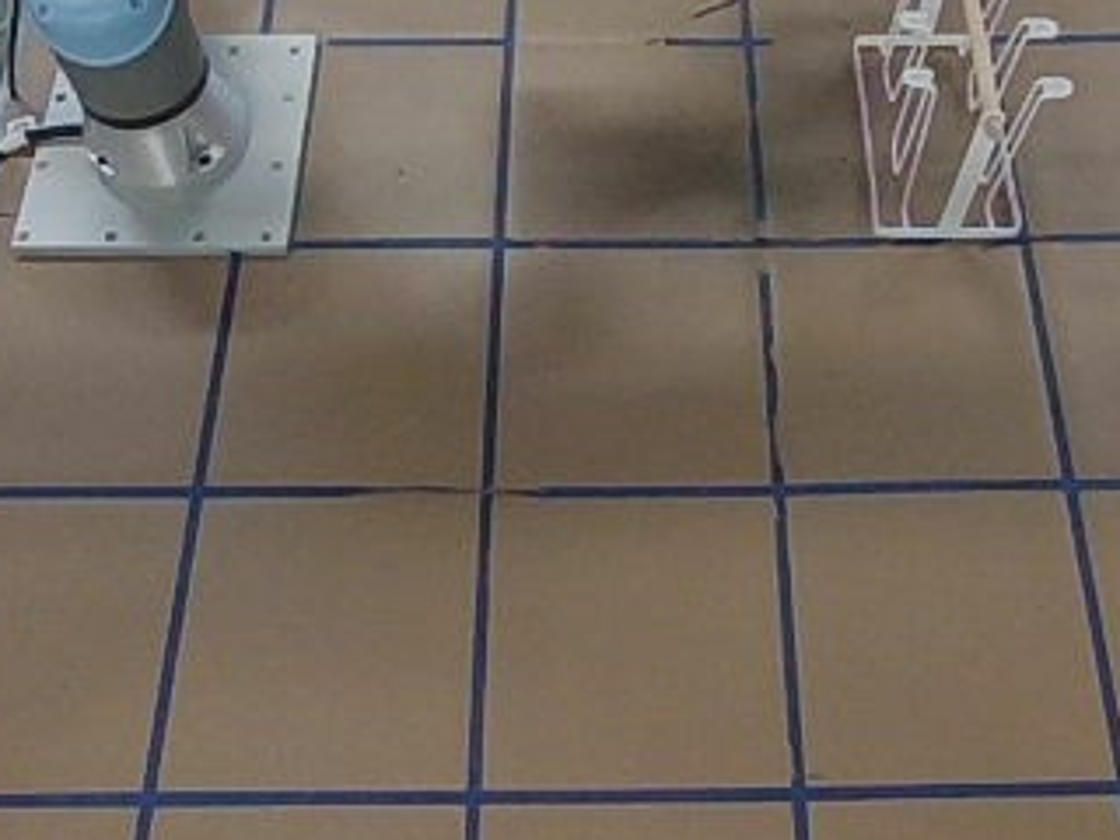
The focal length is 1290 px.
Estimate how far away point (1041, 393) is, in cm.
109.8
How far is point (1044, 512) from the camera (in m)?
1.05
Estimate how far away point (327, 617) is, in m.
1.01
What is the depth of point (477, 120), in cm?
125.1
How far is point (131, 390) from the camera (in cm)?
111.0
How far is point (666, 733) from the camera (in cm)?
96.7
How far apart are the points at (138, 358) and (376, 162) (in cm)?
28.1
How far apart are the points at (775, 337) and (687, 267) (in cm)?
10.5
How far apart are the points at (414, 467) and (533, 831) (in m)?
0.30
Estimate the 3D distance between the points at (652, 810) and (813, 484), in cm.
28.6
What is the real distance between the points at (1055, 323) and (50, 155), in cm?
93.5
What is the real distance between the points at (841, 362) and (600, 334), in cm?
21.1
